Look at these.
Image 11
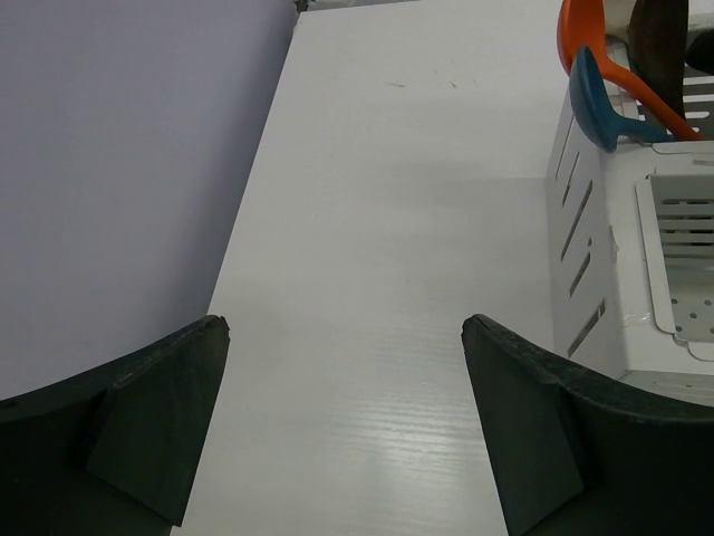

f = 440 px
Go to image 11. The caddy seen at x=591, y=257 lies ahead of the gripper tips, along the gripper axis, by 5 centimetres.
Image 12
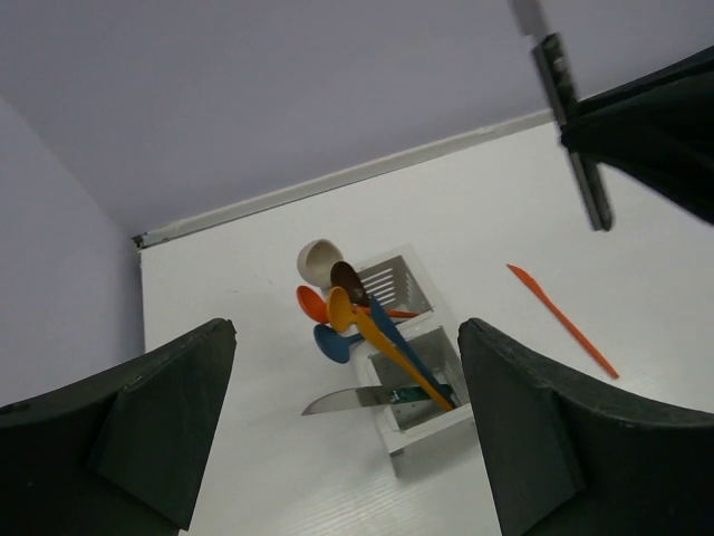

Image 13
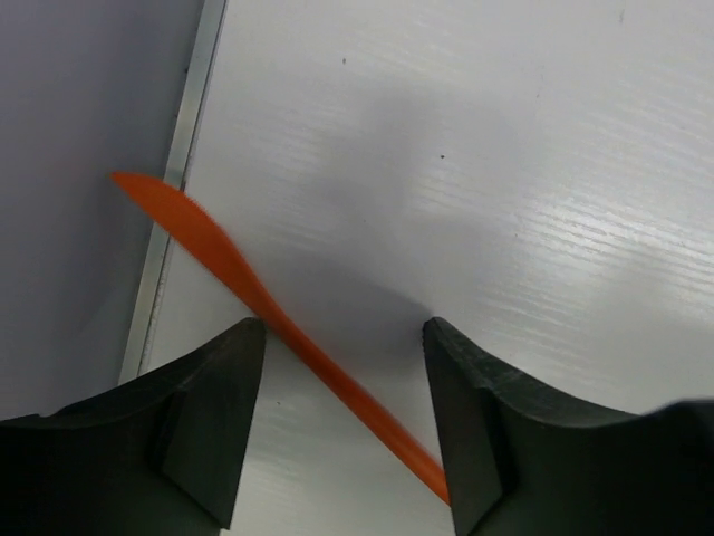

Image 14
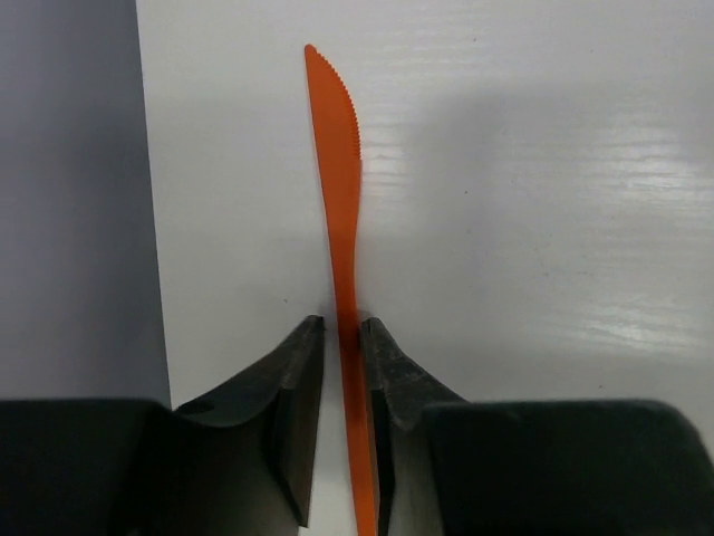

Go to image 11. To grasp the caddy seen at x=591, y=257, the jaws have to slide right.
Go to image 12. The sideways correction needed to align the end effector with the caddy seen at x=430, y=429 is 6 centimetres right.
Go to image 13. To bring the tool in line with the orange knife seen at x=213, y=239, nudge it left.
